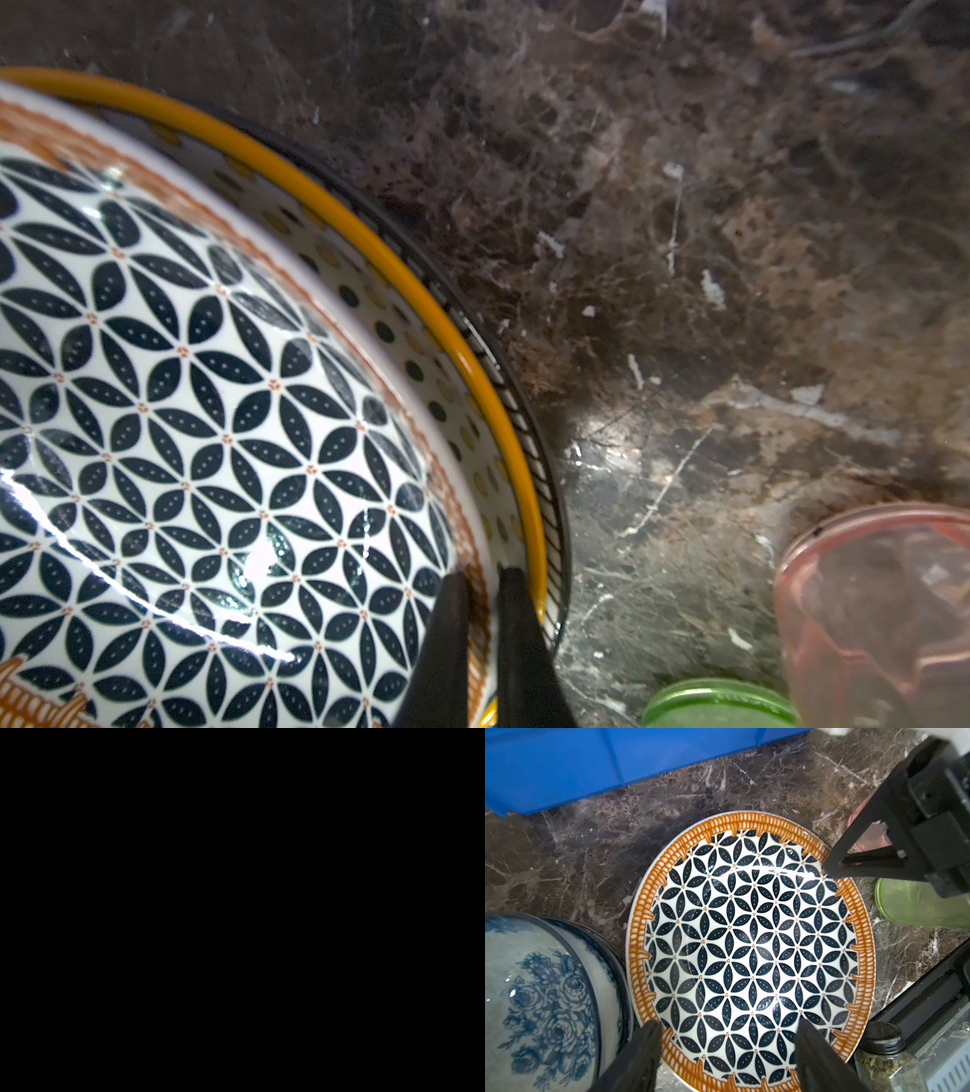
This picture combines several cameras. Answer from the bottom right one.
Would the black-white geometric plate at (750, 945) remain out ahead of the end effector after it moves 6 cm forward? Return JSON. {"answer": true}
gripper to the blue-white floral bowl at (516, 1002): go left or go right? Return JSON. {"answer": "left"}
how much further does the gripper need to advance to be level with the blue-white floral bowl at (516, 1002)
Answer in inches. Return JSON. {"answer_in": 1.6}
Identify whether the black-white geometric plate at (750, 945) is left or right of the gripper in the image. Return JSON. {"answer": "right"}
